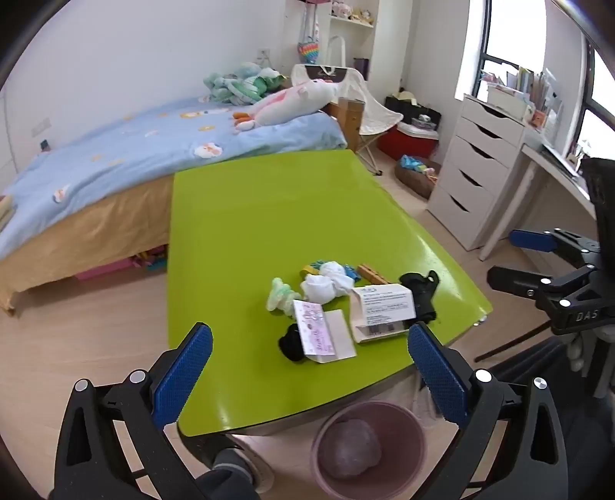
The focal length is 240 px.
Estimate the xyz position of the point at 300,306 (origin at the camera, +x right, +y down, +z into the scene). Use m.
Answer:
(-0.010, 0.049, 0.249)

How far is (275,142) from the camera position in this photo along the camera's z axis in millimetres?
600

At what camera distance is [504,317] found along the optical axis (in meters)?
0.74

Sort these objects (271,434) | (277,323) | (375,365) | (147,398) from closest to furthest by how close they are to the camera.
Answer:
(147,398), (375,365), (277,323), (271,434)

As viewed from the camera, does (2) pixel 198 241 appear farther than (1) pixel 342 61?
No

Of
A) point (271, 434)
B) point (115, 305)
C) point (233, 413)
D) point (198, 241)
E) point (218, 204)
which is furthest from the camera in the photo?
point (115, 305)

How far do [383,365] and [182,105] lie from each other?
1.69 m

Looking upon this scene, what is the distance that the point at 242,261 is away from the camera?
0.34 m

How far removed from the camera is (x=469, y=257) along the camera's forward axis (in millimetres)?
968

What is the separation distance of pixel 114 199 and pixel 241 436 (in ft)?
2.38

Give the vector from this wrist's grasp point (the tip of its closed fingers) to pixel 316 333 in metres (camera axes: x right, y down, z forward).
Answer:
(0.006, 0.039, 0.104)

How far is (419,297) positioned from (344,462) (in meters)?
0.46

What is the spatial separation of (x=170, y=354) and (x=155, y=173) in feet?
2.04

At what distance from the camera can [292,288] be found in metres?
0.31

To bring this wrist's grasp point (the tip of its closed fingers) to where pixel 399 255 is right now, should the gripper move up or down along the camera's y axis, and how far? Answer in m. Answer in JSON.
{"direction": "up", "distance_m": 0.044}

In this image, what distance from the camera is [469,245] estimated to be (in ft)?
3.20

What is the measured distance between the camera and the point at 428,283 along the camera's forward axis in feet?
0.96

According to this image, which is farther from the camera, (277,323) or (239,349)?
(277,323)

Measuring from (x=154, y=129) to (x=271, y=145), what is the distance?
725 millimetres

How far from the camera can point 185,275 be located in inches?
12.21

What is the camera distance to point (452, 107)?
1248 millimetres

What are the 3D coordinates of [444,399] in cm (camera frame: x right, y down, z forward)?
(4.9, 5.1, 6.6)

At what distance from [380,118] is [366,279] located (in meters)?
1.33

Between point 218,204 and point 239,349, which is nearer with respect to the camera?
point 239,349

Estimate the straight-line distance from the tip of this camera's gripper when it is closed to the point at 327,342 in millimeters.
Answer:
116

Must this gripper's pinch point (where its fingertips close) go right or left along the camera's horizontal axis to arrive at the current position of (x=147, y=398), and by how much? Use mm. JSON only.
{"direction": "left", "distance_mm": 56}

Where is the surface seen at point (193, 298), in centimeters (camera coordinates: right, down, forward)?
(-15.5, 5.0, 28.5)
